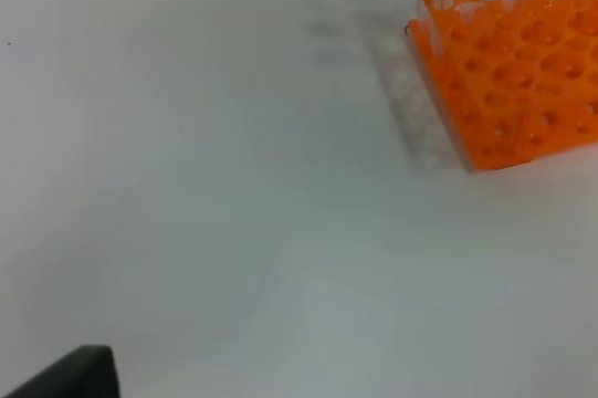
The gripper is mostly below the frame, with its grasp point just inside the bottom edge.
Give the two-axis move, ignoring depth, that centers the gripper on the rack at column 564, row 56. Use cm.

right by 12.6 centimeters and up by 0.8 centimeters

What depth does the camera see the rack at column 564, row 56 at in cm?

42.4 centimeters

